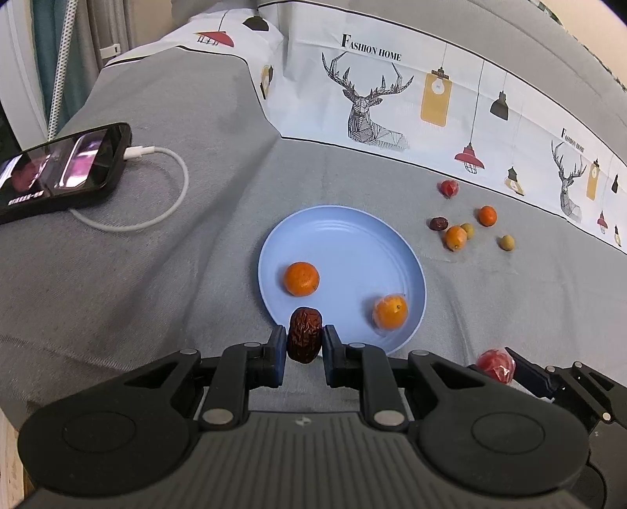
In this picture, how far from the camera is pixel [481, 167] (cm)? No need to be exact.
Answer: about 53 cm
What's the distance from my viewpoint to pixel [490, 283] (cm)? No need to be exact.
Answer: about 38 cm
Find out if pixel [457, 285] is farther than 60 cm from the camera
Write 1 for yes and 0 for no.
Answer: 0
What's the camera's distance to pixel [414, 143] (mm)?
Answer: about 522 mm
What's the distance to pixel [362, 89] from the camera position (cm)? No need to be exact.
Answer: about 50 cm
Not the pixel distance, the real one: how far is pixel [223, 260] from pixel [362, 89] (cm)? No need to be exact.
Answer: about 44 cm
